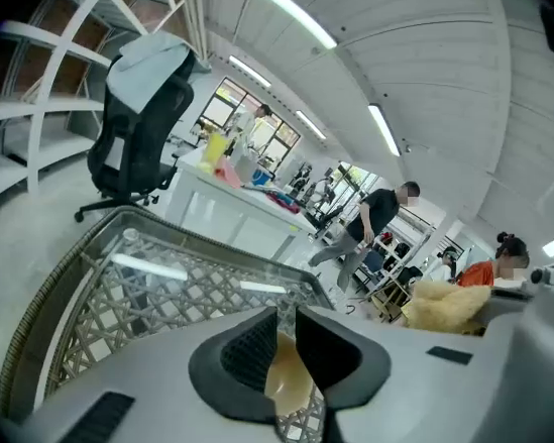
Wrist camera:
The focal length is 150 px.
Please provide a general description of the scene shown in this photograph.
The photograph shows a bright indoor workspace with a white ceiling, long strip lights and several people in the background. A dark gripper extends over a table with a lattice-patterned surface in the foreground. White shelving, an office chair and a cluttered white worktable are also visible.
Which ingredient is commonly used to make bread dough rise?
Yeast
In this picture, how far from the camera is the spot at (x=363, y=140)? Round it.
About 3.3 m from the camera.
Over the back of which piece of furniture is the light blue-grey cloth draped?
A black office chair
